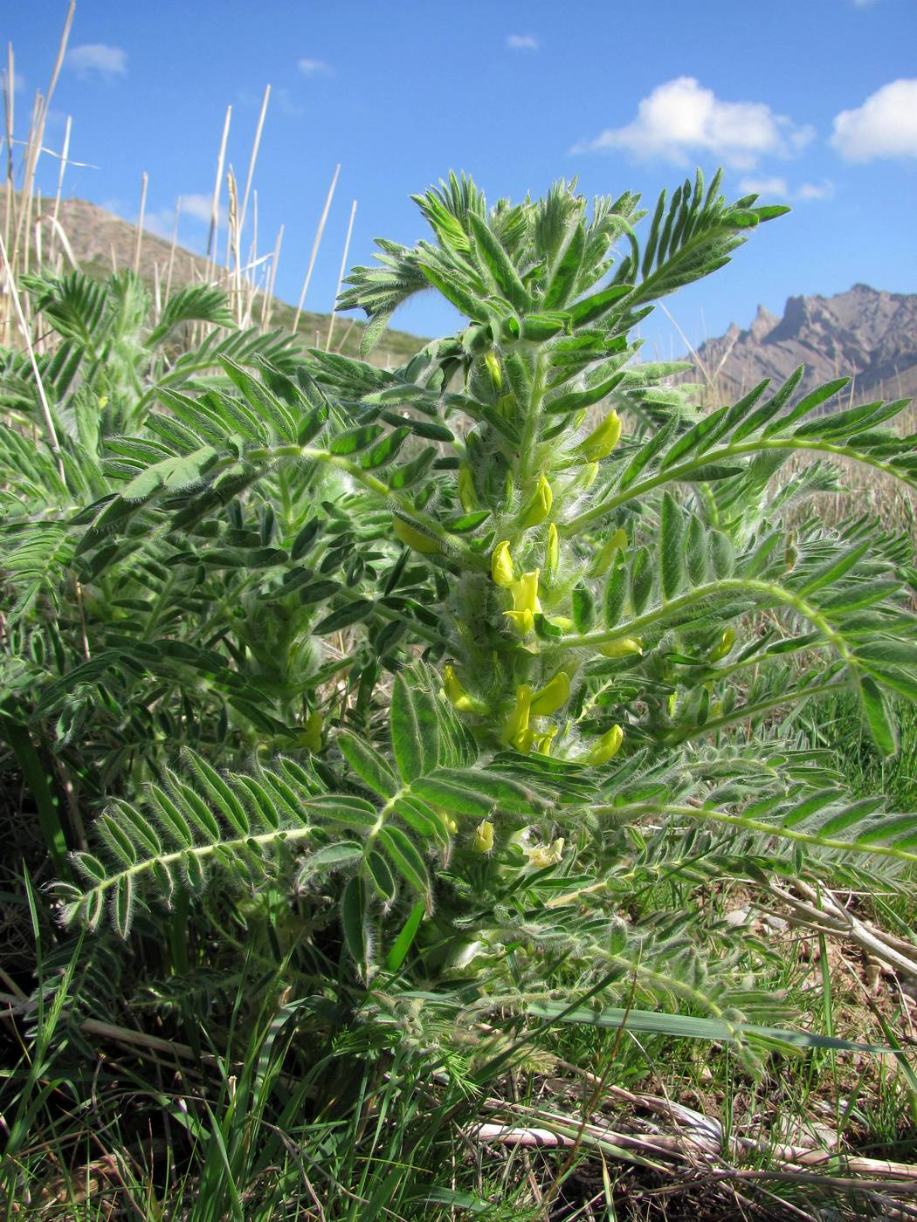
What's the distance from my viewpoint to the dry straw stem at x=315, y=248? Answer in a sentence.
The dry straw stem at x=315, y=248 has a depth from the camera of 0.998 metres.
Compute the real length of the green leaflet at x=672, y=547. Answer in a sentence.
Based on the photo, the length of the green leaflet at x=672, y=547 is estimated at 0.029 metres.
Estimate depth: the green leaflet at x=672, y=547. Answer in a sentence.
In this image, the depth of the green leaflet at x=672, y=547 is roughly 0.320 metres.
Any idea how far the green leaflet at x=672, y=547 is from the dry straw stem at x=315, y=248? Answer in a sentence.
The vector from the green leaflet at x=672, y=547 to the dry straw stem at x=315, y=248 has a length of 0.759 metres.
